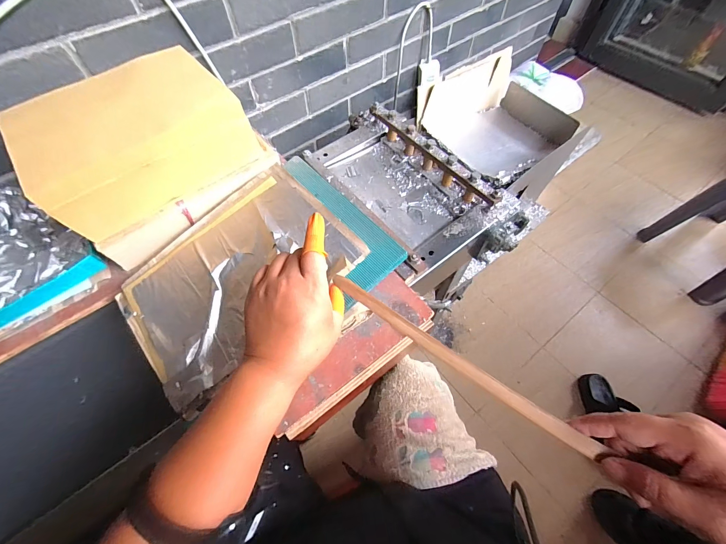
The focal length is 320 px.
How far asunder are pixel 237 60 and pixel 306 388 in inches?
23.08

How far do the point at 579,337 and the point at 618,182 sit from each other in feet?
2.547

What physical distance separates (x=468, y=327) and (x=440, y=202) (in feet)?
2.104

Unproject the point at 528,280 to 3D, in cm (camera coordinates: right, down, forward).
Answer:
(59.6, 2.9, 114.4)

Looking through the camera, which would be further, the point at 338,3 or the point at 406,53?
the point at 406,53

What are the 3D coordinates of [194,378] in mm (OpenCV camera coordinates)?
(-188, 119, 353)

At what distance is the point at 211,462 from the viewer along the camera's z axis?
9.30 inches

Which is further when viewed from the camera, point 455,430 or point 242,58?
point 242,58

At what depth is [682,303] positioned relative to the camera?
3.645ft

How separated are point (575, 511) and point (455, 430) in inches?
25.07

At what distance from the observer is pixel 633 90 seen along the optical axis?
168.6 cm

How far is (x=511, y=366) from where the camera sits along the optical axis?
0.989 meters

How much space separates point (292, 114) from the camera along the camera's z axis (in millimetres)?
736

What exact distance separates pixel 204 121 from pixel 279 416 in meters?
0.361

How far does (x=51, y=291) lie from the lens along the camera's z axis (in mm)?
425

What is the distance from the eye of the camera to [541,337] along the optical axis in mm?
1045

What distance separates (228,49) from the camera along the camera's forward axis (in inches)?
21.91

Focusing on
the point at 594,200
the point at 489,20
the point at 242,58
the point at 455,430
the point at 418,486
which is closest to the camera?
the point at 418,486

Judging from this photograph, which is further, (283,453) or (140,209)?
(283,453)

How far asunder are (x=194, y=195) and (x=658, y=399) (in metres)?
1.342

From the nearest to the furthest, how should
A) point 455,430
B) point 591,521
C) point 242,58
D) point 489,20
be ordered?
point 455,430, point 242,58, point 591,521, point 489,20

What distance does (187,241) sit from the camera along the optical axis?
437 mm

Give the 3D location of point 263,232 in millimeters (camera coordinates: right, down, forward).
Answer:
(-129, -51, 411)
